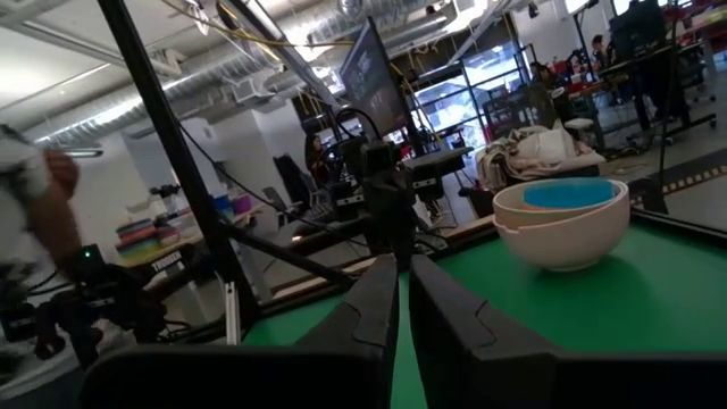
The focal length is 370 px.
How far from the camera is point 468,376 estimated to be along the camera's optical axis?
0.064 metres

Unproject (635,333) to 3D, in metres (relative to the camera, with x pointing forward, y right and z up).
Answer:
(0.364, 0.270, -0.127)

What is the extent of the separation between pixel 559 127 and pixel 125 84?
3684 millimetres

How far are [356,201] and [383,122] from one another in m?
0.784

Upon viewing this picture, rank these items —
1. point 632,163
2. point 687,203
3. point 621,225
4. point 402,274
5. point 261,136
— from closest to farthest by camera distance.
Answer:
point 621,225
point 402,274
point 687,203
point 632,163
point 261,136

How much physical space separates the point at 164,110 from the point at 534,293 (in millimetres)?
705

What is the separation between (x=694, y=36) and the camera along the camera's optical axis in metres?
3.411

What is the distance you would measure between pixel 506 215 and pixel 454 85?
14.106 feet

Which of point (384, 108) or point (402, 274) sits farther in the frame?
point (384, 108)

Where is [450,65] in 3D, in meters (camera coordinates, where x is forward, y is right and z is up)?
(4.526, 1.048, 1.739)

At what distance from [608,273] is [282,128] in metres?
4.270

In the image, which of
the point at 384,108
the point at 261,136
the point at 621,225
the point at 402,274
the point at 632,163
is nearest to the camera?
the point at 621,225

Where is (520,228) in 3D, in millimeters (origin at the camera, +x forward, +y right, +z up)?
(496, 210, -30)

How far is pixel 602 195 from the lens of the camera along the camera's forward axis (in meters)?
0.526

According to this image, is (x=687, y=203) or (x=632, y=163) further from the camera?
(x=632, y=163)

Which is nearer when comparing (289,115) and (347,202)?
(347,202)

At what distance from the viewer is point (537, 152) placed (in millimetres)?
2072

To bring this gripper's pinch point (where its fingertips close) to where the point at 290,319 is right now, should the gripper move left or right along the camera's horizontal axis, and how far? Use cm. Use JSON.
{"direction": "left", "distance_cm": 15.7}

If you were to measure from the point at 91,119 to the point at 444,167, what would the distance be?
3.885 meters

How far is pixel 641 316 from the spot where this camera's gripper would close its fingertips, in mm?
403

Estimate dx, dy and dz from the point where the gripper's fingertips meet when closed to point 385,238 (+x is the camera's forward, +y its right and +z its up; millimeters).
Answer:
(666, 32, -47)

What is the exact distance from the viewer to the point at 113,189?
324.5 centimetres

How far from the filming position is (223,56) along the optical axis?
3.583m

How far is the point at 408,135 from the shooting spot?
1.230m

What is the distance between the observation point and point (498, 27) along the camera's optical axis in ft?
14.567

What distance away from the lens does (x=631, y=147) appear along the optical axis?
11.335ft

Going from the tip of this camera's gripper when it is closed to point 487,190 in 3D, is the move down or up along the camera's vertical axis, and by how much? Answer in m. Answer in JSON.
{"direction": "up", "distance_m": 0.114}
